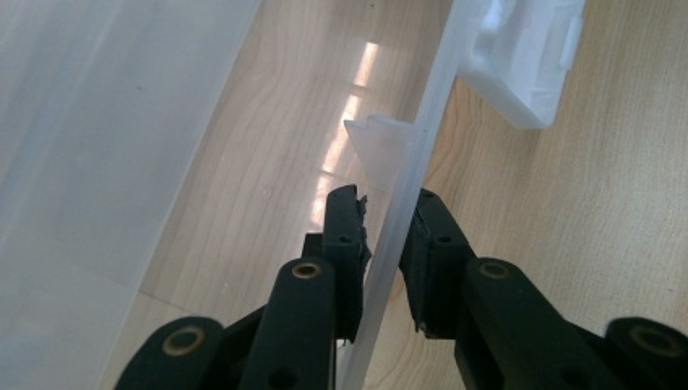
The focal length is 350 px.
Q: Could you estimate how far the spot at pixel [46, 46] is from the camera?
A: 8.7 inches
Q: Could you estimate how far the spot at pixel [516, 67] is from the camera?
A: 4.6 inches
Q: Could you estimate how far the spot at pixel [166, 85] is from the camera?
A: 8.2 inches
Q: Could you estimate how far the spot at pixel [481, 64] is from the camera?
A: 3.8 inches
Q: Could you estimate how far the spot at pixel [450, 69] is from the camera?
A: 3.7 inches
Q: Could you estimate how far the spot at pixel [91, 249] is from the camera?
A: 7.8 inches
